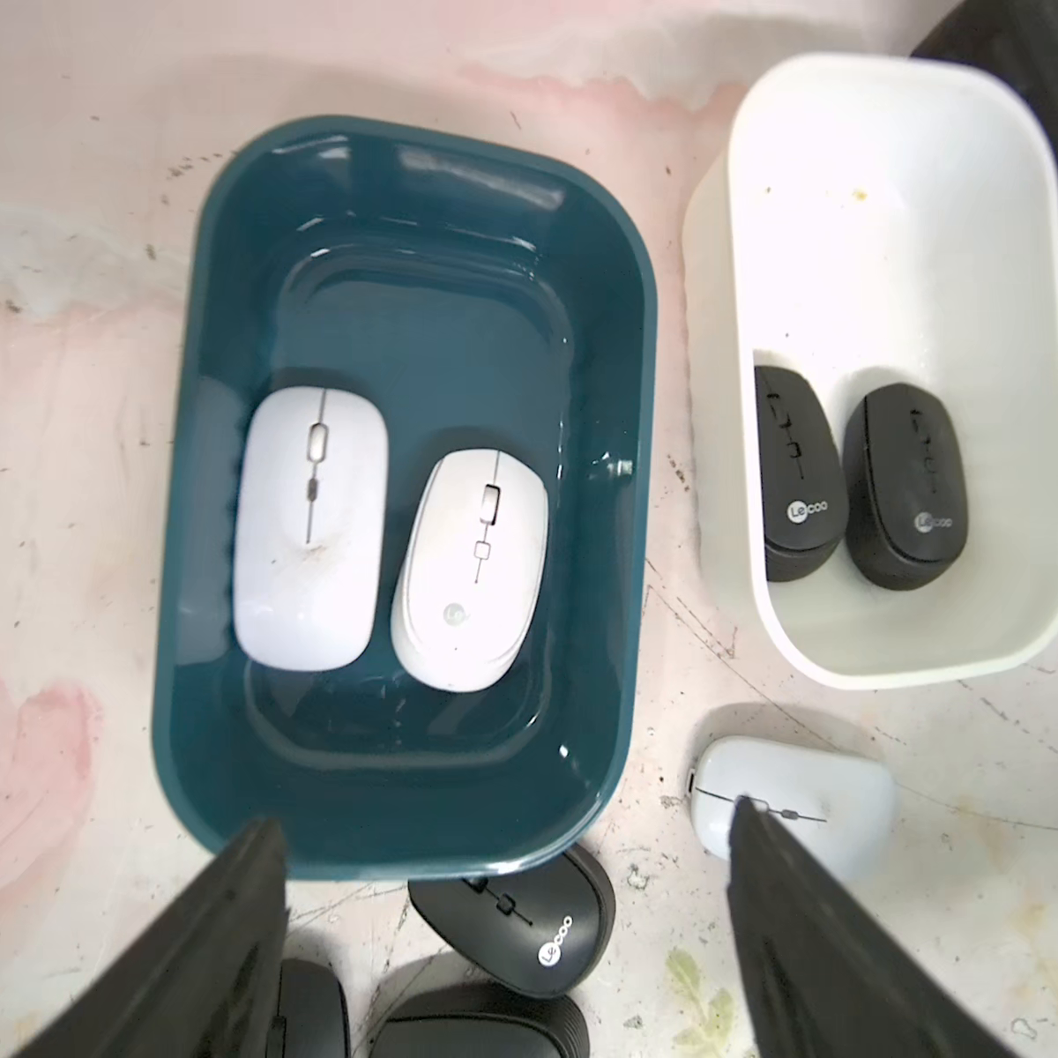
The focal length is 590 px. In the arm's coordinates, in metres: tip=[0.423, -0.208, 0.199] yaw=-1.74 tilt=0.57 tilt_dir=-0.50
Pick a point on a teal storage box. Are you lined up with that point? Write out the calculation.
Teal storage box: at (189, 459)
Going straight down, the gripper lands at: (434, 673)
Offset right in the picture: about -0.083 m
Offset up in the picture: about 0.076 m
Picture right, in the arm's axes = (cos(yaw), sin(yaw)) = (cos(-1.74), sin(-1.74)) = (-0.168, -0.986)
Picture up, in the arm's axes = (-sin(yaw), cos(yaw)) = (0.986, -0.168)
Move = offset right * picture right + offset up * picture up = -0.083 * (-0.168, -0.986) + 0.076 * (0.986, -0.168) = (0.089, 0.069) m
New position = tip + move = (0.423, -0.208) + (0.089, 0.069) = (0.512, -0.139) m
Length of the move = sqrt(0.089^2 + 0.069^2) = 0.113 m
Lined up (within 0.02 m)? 0.113 >= 0.02, so no
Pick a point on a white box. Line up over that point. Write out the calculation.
White box: at (894, 183)
Going straight down, the gripper lands at: (434, 673)
Offset right in the picture: about 0.241 m
Offset up in the picture: about 0.227 m
Picture right, in the arm's axes = (cos(yaw), sin(yaw)) = (cos(-1.74), sin(-1.74)) = (-0.168, -0.986)
Picture up, in the arm's axes = (-sin(yaw), cos(yaw)) = (0.986, -0.168)
Move = offset right * picture right + offset up * picture up = 0.241 * (-0.168, -0.986) + 0.227 * (0.986, -0.168) = (0.183, -0.276) m
New position = tip + move = (0.423, -0.208) + (0.183, -0.276) = (0.606, -0.484) m
Length of the move = sqrt(0.183^2 + (-0.276)^2) = 0.331 m
Lined up to begin with (within 0.02 m)? 0.331 >= 0.02, so no
